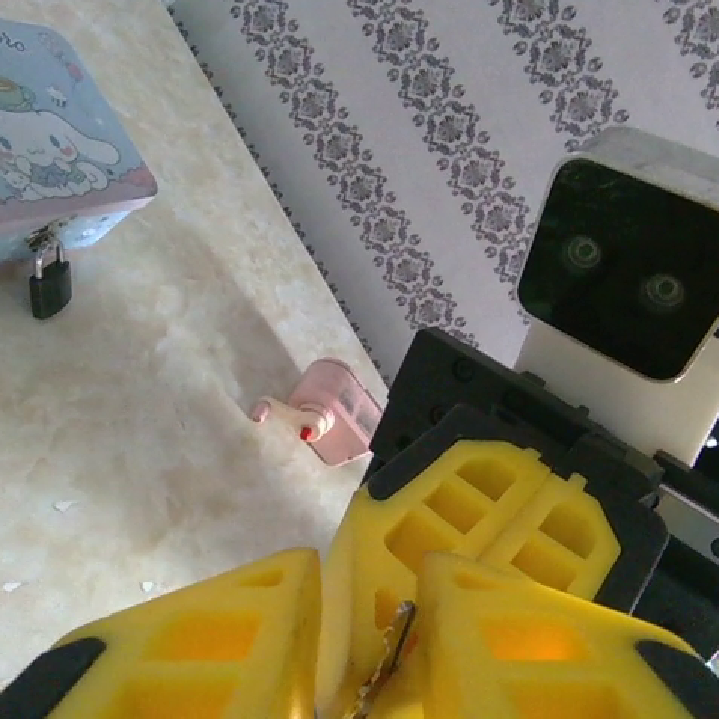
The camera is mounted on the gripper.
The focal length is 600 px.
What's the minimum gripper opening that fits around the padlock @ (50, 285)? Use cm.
2.5cm
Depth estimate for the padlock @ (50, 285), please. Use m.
0.372m
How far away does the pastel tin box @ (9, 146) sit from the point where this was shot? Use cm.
32.7cm
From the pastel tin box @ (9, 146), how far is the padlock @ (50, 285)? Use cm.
8.5cm
